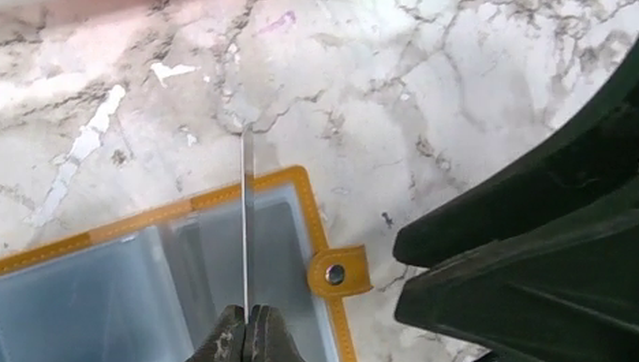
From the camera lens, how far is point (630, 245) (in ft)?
0.59

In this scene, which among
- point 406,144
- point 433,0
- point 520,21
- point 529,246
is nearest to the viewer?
point 529,246

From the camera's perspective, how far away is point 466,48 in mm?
350

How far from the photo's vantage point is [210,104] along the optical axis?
24.1 centimetres

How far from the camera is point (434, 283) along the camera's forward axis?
19.7 cm

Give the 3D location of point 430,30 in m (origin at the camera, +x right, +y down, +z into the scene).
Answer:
(0.059, -0.080, 0.332)

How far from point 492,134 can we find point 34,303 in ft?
0.88

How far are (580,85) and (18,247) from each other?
1.240 feet

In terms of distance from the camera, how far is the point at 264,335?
0.377 ft

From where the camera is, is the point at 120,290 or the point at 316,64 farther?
the point at 316,64

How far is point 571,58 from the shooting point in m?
0.42

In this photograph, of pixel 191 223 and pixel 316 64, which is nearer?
pixel 191 223

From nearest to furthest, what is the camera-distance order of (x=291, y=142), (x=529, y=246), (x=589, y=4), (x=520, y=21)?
(x=529, y=246), (x=291, y=142), (x=520, y=21), (x=589, y=4)

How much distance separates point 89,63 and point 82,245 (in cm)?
6.5

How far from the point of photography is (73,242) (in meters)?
0.20

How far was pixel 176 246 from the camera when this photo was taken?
0.22 meters

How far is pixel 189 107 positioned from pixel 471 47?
0.613 ft

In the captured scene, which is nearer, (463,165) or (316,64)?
(316,64)

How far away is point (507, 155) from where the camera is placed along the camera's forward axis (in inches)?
14.41

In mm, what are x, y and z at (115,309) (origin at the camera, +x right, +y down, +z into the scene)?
(-72, 45, 201)

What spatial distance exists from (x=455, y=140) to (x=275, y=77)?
0.12 m

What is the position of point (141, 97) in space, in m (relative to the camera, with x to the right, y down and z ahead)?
(-0.067, -0.031, 0.223)

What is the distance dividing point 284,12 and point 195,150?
78 mm
